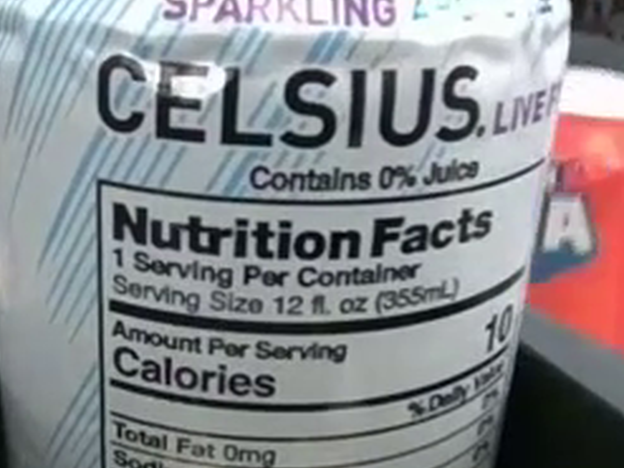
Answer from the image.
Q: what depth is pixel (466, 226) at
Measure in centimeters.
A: 7.3 centimeters
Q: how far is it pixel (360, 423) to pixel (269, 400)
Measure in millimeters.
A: 9 millimeters
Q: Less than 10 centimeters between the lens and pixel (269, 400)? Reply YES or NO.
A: YES
